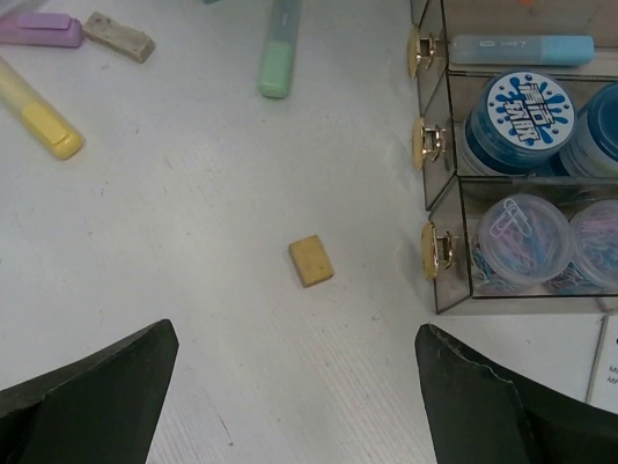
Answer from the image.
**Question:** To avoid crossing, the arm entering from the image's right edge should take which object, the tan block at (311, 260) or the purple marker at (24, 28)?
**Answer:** the tan block

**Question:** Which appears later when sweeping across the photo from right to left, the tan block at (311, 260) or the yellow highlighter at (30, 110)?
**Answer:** the yellow highlighter

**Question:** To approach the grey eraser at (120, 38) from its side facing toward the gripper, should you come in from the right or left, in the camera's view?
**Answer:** right

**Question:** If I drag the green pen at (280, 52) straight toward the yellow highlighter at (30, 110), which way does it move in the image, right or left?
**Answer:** left

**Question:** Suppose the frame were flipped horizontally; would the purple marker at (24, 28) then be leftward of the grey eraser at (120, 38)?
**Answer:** no

